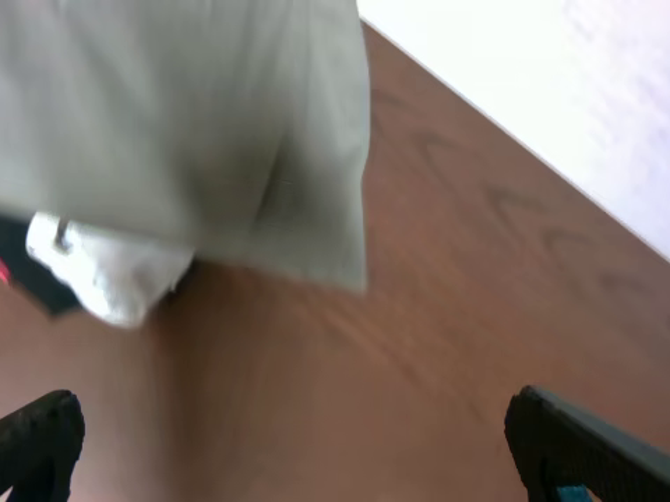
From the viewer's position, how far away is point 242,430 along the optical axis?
348 millimetres

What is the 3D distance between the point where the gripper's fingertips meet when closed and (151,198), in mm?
160

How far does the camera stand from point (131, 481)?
0.992 feet

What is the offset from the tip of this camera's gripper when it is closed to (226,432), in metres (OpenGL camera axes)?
(-0.074, -0.106, -0.247)

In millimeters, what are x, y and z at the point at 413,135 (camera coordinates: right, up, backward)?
(88, 130, -521)

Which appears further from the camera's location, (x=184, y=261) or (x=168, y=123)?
(x=184, y=261)

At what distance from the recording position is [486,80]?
54.9 centimetres

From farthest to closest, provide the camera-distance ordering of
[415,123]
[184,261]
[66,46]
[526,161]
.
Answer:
[526,161] > [415,123] > [184,261] > [66,46]

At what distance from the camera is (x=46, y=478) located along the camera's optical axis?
0.258ft

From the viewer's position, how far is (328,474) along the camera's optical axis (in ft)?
1.219

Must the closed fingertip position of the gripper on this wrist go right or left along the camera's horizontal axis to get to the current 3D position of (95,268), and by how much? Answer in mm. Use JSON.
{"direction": "left", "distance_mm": 119}

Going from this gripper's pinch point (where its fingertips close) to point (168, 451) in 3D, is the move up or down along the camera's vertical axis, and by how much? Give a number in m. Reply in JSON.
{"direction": "down", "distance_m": 0.112}

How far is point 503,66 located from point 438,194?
0.541 feet

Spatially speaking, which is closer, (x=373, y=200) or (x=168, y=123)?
(x=168, y=123)

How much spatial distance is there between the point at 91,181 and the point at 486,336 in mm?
415

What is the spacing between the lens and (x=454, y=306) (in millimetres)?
483

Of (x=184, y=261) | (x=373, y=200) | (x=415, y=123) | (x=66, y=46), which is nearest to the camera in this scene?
(x=66, y=46)

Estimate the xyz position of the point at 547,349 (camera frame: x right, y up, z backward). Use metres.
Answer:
(0.238, -0.111, -0.530)

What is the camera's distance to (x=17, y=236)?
0.722 ft

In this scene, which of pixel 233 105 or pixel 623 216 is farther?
pixel 623 216

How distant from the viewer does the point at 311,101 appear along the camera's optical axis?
0.903ft

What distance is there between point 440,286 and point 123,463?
1.087 feet

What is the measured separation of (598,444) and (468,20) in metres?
0.517

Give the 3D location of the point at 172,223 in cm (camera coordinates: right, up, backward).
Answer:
(-8.2, 1.4, -22.4)

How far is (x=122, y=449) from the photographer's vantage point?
30.5 cm

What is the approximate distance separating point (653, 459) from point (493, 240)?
49.0 centimetres

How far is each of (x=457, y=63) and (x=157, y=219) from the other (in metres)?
0.446
